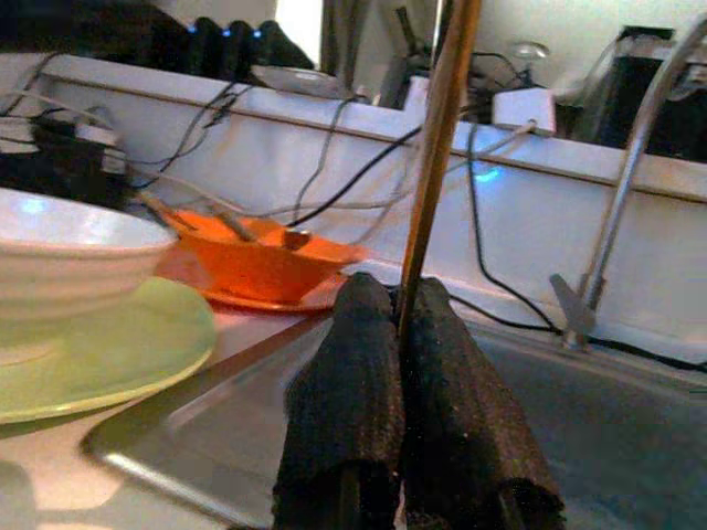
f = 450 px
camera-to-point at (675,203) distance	19.9 inches.
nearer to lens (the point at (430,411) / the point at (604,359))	The point at (430,411).
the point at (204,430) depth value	7.7 inches.
